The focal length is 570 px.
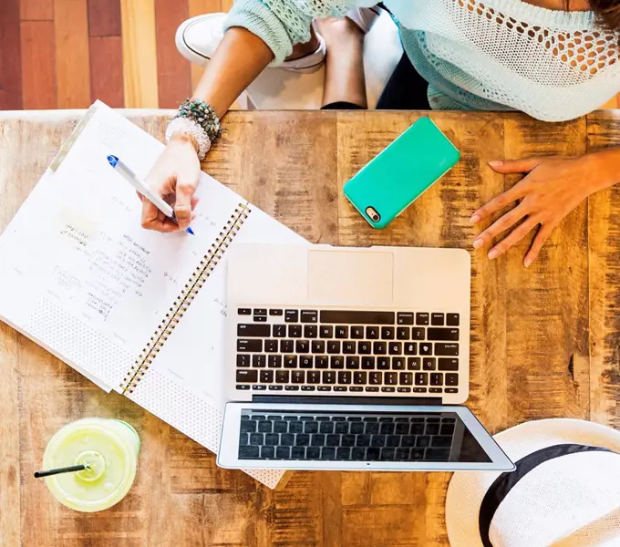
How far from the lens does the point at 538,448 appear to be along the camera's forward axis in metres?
0.77

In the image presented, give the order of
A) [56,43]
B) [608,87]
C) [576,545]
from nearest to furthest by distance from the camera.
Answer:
[576,545]
[608,87]
[56,43]

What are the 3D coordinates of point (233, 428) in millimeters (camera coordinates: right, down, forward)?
(-95, 193, 706)

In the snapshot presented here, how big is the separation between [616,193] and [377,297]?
38cm

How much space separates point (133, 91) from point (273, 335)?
855mm

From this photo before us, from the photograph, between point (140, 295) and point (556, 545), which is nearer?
point (556, 545)

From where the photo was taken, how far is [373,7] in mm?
972

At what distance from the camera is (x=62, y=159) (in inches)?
31.0

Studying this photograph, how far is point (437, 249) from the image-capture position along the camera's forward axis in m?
0.80

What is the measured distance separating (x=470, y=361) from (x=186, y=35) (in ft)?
2.43

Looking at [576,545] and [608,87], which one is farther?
[608,87]

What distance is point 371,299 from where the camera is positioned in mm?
782

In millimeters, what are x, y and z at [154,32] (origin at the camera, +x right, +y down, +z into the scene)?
(-368, -571, 1343)

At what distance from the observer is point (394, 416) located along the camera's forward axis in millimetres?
744

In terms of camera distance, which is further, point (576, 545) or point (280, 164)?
point (280, 164)

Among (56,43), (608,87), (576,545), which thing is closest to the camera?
(576,545)

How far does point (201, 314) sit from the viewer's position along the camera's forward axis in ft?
2.59

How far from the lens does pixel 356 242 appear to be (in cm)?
80

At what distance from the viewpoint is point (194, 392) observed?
2.57 feet

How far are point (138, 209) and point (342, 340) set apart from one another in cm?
34

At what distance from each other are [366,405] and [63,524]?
45 centimetres

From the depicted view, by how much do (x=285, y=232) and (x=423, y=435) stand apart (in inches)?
12.8

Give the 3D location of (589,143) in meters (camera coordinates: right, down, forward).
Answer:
(0.40, -0.19, 0.82)
